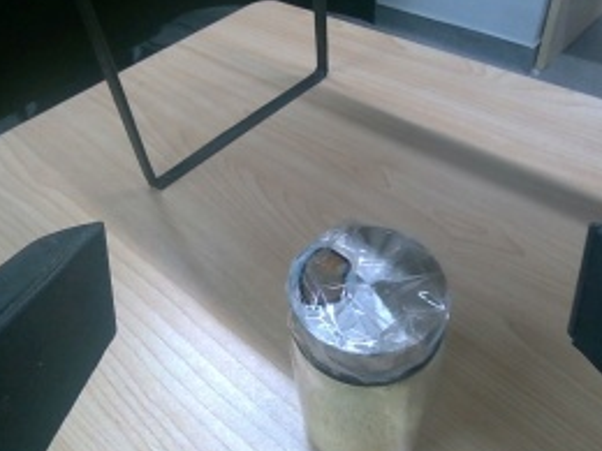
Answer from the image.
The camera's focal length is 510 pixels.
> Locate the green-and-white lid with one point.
Not in the image.
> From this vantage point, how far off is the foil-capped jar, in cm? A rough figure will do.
Roughly 18 centimeters.
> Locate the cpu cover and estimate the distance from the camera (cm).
No cpu cover in this image.
